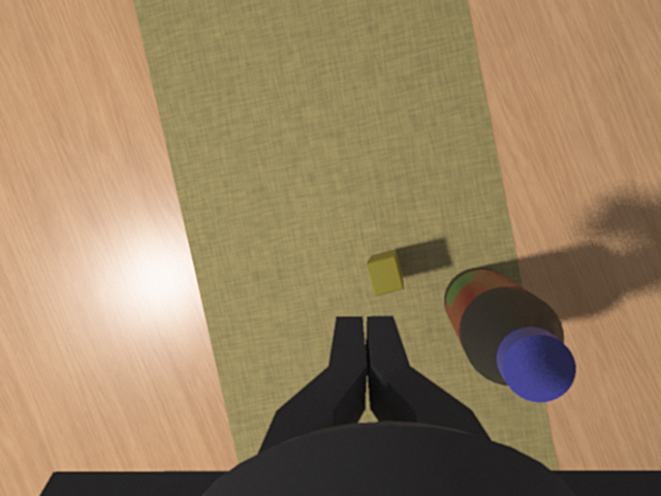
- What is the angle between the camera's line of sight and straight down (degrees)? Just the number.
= 10
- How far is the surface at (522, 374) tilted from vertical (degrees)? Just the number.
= 90
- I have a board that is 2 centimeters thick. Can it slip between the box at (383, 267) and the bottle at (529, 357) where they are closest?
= yes
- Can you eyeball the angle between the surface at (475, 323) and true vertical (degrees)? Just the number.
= 23
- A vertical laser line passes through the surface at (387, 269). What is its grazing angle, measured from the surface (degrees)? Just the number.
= 90
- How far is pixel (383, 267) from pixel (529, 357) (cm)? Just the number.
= 12
